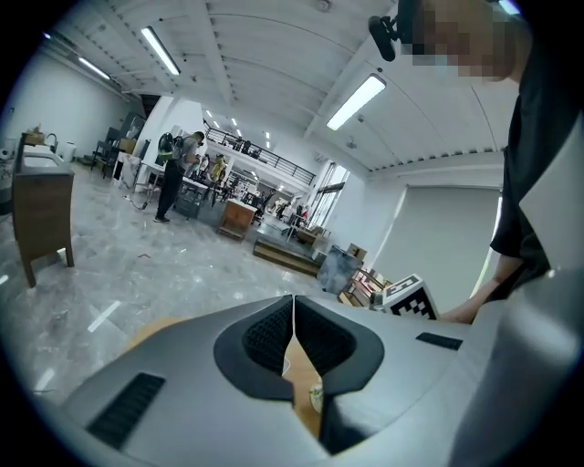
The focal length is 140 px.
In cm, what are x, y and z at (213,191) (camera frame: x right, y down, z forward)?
(-226.5, -113.0, 351.3)

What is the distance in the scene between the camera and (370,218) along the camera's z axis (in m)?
2.867

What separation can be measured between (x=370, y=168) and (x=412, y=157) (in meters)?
1.276

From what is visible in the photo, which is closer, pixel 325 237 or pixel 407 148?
pixel 407 148

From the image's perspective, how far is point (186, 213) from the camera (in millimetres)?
2773

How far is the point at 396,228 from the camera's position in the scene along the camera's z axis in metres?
2.357

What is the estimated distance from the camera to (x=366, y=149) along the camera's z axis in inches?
97.99

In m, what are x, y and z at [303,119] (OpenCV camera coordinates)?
(0.226, -2.380, 2.474)

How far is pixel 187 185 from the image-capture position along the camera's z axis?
98.93 inches

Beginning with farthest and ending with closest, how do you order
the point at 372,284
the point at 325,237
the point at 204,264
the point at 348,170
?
the point at 325,237
the point at 348,170
the point at 372,284
the point at 204,264

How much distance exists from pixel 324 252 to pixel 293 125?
3459 millimetres

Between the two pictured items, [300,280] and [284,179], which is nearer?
[300,280]

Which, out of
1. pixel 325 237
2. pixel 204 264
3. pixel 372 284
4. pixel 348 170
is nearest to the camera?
pixel 204 264

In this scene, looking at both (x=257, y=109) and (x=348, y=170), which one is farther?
(x=348, y=170)

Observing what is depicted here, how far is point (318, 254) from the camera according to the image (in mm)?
3438

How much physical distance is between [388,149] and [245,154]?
13.973ft

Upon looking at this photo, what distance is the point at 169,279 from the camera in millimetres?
1054

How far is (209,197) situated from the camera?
12.454ft

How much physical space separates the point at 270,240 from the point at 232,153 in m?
3.594

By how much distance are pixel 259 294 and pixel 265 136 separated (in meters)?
4.863

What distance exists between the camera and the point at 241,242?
2948 mm

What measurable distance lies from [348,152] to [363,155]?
399mm

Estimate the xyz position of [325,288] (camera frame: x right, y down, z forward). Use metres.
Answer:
(0.634, 1.135, 2.530)
